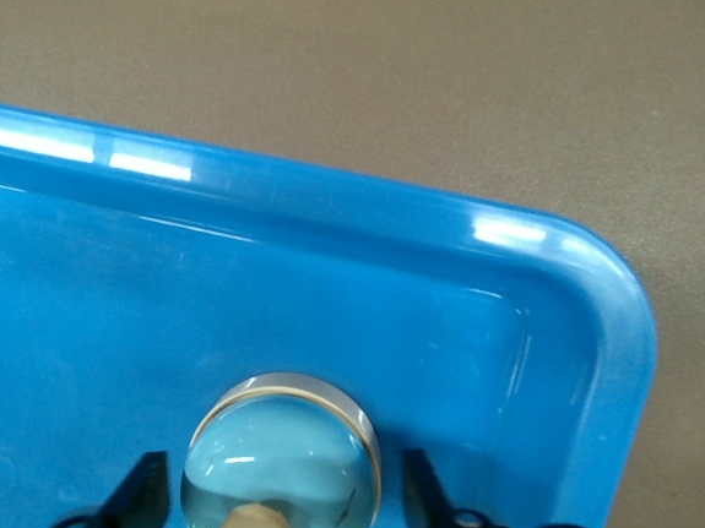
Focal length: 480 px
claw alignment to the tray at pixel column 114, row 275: Left by 5.9 cm and up by 6.5 cm.
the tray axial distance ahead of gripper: 0.8 cm.
